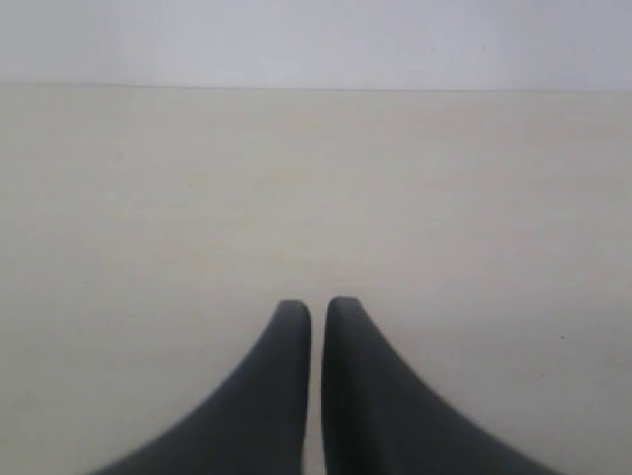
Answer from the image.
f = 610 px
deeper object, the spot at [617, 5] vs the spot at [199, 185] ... spot at [617, 5]
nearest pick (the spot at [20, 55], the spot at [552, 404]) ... spot at [552, 404]
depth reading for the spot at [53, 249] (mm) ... 424
